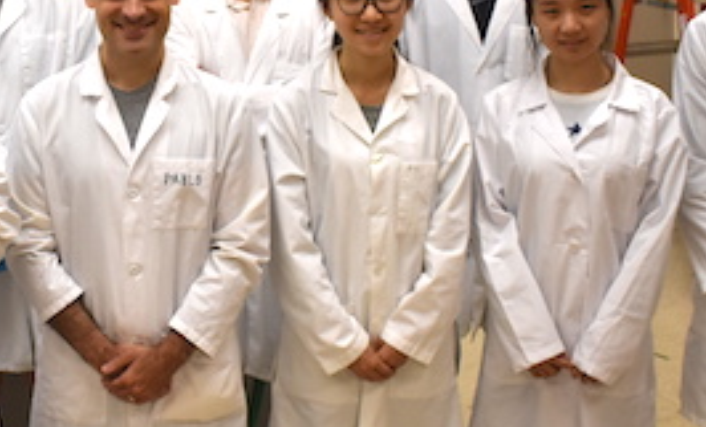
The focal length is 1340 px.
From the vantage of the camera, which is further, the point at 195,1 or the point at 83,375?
the point at 195,1

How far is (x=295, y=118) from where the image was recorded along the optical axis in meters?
2.24

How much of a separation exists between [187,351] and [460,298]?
496 mm

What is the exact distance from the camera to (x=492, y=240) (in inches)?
90.3

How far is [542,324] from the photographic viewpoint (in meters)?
2.25

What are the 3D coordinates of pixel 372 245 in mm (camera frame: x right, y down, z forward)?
(31, 51, 2207)

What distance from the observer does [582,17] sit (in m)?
2.23

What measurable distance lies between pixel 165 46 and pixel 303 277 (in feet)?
1.48

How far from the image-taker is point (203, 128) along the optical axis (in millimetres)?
2116

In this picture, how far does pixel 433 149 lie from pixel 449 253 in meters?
0.17

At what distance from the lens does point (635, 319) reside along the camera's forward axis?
225 centimetres

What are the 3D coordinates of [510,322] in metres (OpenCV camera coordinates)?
(0.25, 0.18, 2.26)

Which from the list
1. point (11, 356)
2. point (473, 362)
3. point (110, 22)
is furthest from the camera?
point (473, 362)

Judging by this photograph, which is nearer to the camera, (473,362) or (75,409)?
(75,409)

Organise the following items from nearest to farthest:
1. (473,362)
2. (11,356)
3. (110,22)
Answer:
(110,22), (11,356), (473,362)

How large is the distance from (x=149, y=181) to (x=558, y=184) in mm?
666

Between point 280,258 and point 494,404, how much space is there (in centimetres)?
45

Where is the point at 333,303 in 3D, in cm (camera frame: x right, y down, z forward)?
(-3, 14, 218)

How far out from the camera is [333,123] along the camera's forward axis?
2229 millimetres

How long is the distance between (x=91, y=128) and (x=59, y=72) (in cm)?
20

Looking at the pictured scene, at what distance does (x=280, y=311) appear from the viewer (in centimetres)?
243

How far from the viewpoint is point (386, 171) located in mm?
2200

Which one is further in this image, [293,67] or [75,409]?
[293,67]
